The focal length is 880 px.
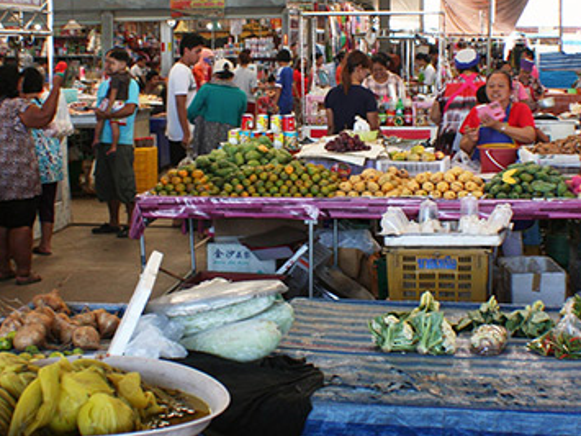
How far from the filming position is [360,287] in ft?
18.7

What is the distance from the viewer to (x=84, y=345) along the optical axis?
3203 millimetres

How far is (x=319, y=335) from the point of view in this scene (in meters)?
3.39

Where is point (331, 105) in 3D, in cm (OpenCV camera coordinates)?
(40, -111, 862)

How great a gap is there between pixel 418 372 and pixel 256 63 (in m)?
13.2

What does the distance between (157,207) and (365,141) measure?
2.65 meters

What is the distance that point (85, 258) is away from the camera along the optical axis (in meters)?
7.94

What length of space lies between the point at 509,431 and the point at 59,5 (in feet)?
49.2

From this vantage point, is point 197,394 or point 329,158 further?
point 329,158

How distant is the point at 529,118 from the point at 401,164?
3.72 ft

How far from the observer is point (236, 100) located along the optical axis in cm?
871

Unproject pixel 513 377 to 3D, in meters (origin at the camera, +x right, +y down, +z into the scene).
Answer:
(0.74, 0.53, 2.95)

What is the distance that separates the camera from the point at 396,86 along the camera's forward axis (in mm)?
11253

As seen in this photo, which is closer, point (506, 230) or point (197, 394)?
point (197, 394)

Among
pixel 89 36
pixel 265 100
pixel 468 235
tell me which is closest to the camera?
pixel 468 235

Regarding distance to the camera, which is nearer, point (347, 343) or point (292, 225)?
point (347, 343)

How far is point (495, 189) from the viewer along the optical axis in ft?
18.2

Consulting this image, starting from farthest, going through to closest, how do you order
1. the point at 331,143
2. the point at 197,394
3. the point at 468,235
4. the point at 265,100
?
the point at 265,100 → the point at 331,143 → the point at 468,235 → the point at 197,394

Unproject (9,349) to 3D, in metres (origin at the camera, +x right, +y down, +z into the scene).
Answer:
(-0.99, 0.46, 3.13)

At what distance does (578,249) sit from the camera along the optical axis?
20.1 feet

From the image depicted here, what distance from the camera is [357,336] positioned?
11.1 ft

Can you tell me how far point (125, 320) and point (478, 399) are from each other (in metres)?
1.12

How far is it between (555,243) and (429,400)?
4.01m
